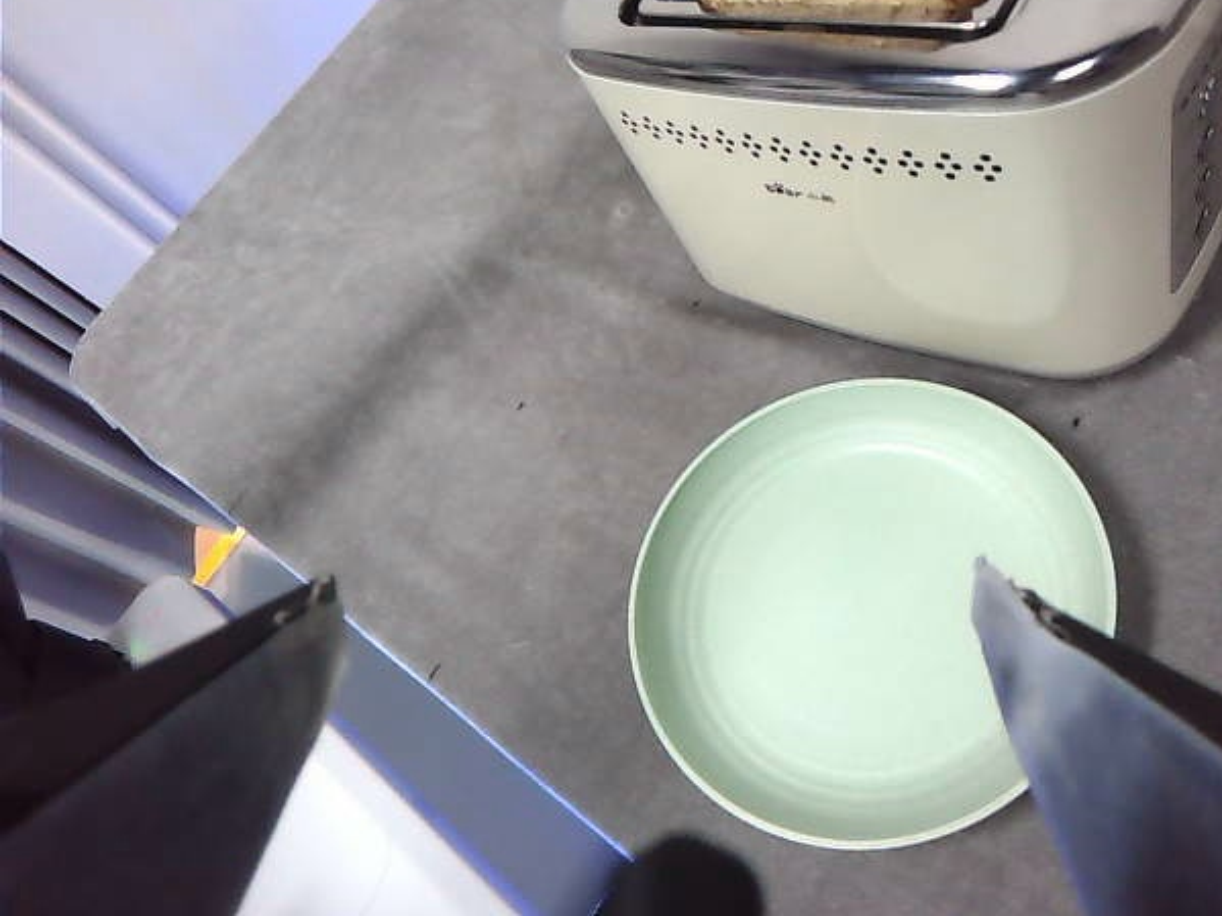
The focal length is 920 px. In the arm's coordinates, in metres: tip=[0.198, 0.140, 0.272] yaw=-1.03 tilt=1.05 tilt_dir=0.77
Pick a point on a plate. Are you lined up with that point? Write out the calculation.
Plate: at (876, 613)
Spot straight below the gripper: (926, 903)
Offset right in the picture: about -0.003 m
Offset up in the picture: about 0.110 m
Picture right, in the arm's axes = (cos(yaw), sin(yaw)) = (cos(-1.03), sin(-1.03)) = (0.515, -0.857)
Picture up, in the arm's axes = (-sin(yaw), cos(yaw)) = (0.857, 0.515)
Move = offset right * picture right + offset up * picture up = -0.003 * (0.515, -0.857) + 0.110 * (0.857, 0.515) = (0.093, 0.059) m
New position = tip + move = (0.198, 0.140) + (0.093, 0.059) = (0.291, 0.199) m
Length of the move = sqrt(0.093^2 + 0.059^2) = 0.110 m
Lined up (within 0.02 m)? 0.110 >= 0.02, so no
